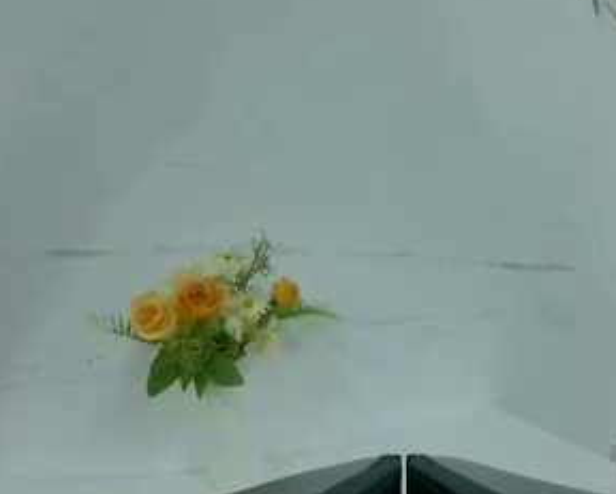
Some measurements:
* **lens-to-spot at (529, 379) distance:** 0.563 m.
* **the spot at (401, 212) camera range:** 0.498 m.
* **measured distance the spot at (347, 114) to the spot at (401, 212):** 0.171 m.
